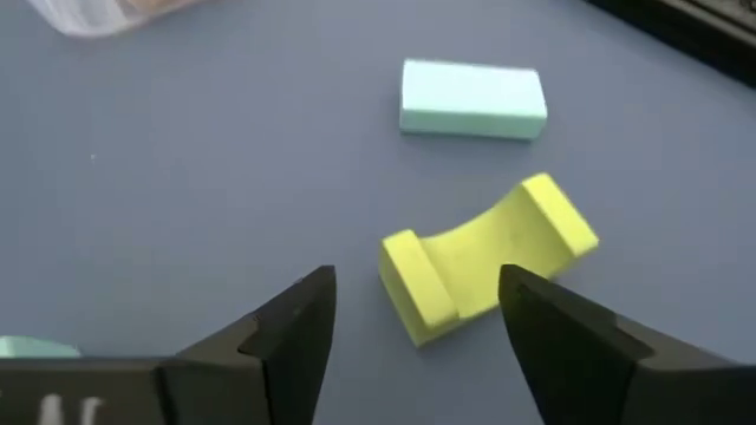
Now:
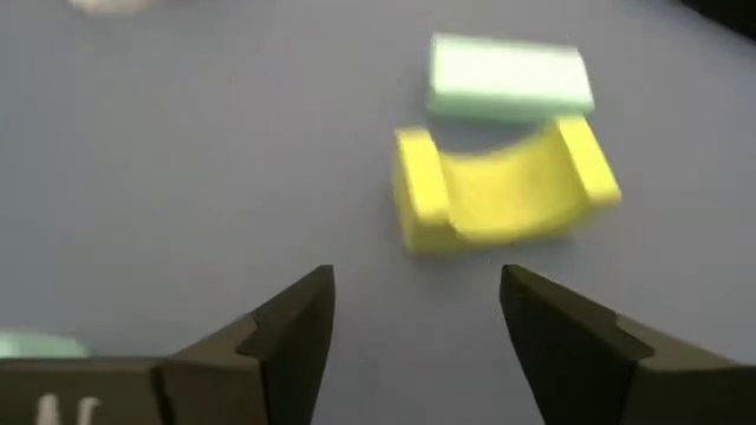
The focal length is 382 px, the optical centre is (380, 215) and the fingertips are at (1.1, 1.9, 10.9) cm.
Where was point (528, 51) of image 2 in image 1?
[487, 68]
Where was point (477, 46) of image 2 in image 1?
[443, 62]
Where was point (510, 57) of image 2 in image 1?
[473, 75]
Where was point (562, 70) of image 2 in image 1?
[520, 87]
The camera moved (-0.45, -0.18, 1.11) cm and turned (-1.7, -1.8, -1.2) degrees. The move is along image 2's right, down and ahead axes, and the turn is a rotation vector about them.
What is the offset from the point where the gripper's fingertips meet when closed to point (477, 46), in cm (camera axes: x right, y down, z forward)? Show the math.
Same point in image 1: (443, 62)
Lens distortion: small
Corrected for the turn = (443, 62) rotated by (1.7, 1.8, 1.2) degrees = (460, 49)
Shift in x = 460 - 477 = -17 px
Pixels from centre = 460 - 380 = 80 px
Depth = (focal length * move right - pixels from centre * move ahead) / shift = (382 * (-0.45) - 80 * 1.11) / (-17) = (-171.9 - 88.8) / (-17) = -260.7 / (-17) = 15.3 cm
Right of the camera = (x - centre x) * depth / focal length = (477 - 380) * 15.3 / 382 = 3.9 cm
Down from the camera = (y - centre y) * depth / focal length = (46 - 215) * 15.3 / 382 = -6.8 cm
Offset = (right, down, depth) - fingertips = (3.9, -6.8, 15.3) - (1.1, 1.9, 10.9) = (2.8, -8.7, 4.4) cm
Between the fingers? no
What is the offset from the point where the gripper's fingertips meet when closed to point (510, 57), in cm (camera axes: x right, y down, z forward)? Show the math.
Same point in image 1: (473, 75)
Lens distortion: small
Corrected for the turn = (473, 75) rotated by (1.7, 1.8, 1.2) degrees = (490, 63)
Shift in x = 490 - 510 = -20 px
Pixels from centre = 490 - 380 = 110 px
Depth = (focal length * move right - pixels from centre * move ahead) / shift = (382 * (-0.45) - 110 * 1.11) / (-20) = (-171.9 - 122.1) / (-20) = -294 / (-20) = 14.7 cm
Right of the camera = (x - centre x) * depth / focal length = (510 - 380) * 14.7 / 382 = 5.0 cm
Down from the camera = (y - centre y) * depth / focal length = (57 - 215) * 14.7 / 382 = -6.1 cm
Offset = (right, down, depth) - fingertips = (5.0, -6.1, 14.7) - (1.1, 1.9, 10.9) = (3.9, -8.0, 3.8) cm
Between the fingers? no
